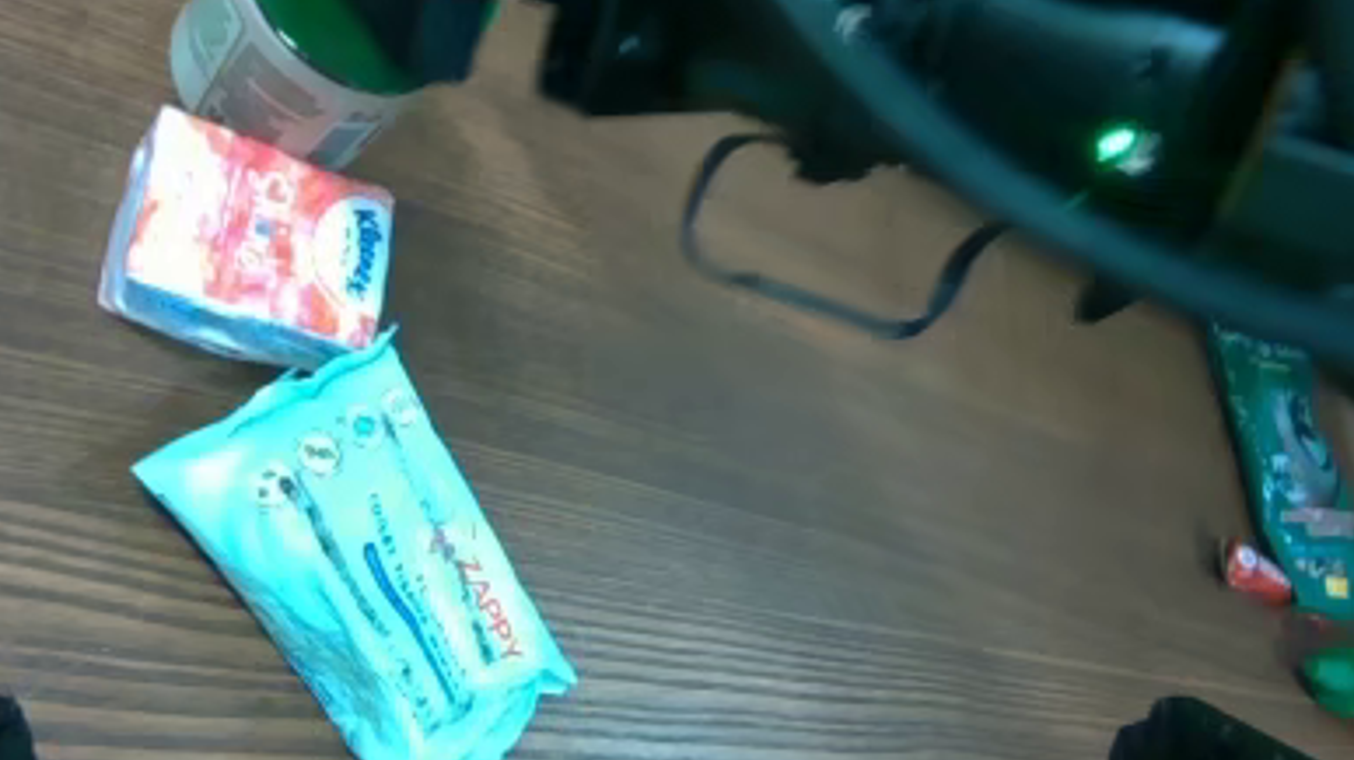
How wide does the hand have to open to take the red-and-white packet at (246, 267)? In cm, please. I'd say 7.2 cm.
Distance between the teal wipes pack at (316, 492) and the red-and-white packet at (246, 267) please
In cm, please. About 6.3 cm apart.
